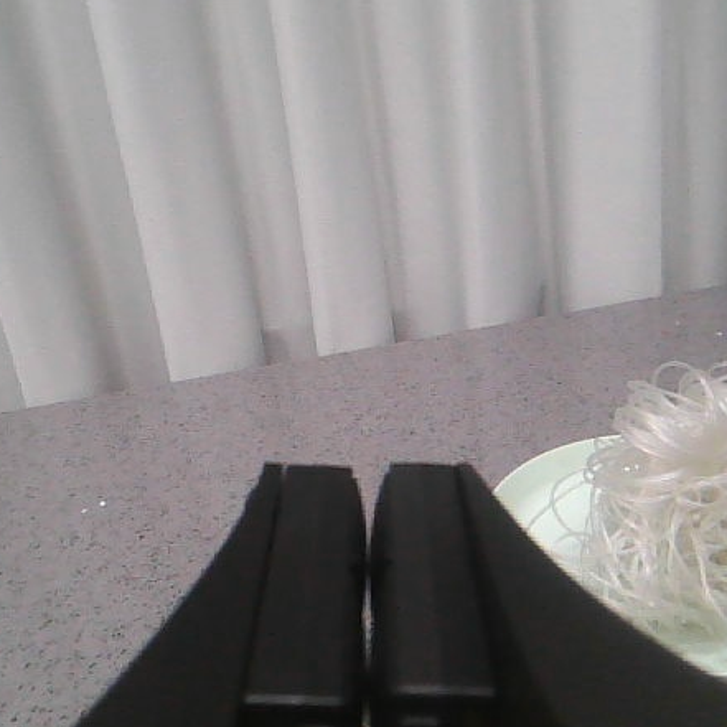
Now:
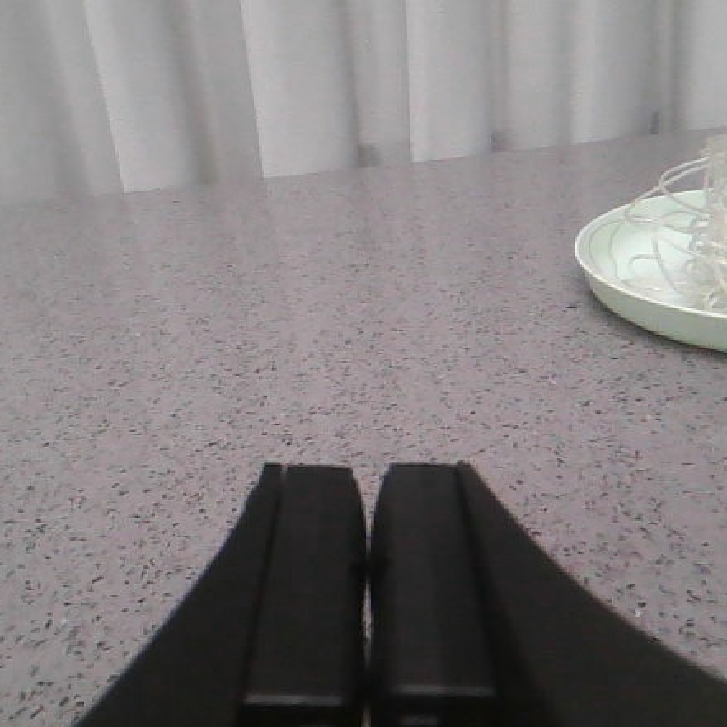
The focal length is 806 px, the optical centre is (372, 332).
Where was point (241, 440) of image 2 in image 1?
out of view
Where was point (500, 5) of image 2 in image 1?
[390, 207]
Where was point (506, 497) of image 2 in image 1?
out of view
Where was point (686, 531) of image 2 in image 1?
out of view
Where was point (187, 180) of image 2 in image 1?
[92, 387]
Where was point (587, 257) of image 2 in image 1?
hidden
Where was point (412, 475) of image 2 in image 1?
on the gripper
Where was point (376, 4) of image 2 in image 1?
[272, 211]
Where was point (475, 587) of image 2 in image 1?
on the gripper
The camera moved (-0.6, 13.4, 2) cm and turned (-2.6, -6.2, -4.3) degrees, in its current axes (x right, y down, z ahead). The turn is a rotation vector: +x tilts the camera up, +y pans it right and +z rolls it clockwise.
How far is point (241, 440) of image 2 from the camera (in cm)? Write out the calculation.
Match in image 1: out of view, so can't triangulate
Depth ≈ 30.1 cm
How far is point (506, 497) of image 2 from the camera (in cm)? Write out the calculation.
Match in image 1: out of view, so can't triangulate
Depth ≈ 25.2 cm
